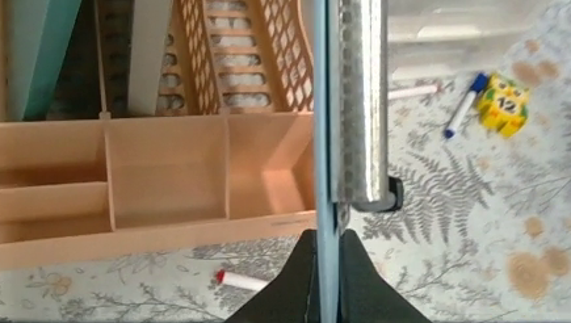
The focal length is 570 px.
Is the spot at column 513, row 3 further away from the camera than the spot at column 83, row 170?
yes
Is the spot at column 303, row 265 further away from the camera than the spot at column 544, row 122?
no
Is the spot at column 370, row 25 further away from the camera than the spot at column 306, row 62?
no
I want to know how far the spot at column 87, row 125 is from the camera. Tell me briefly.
0.380m or so.
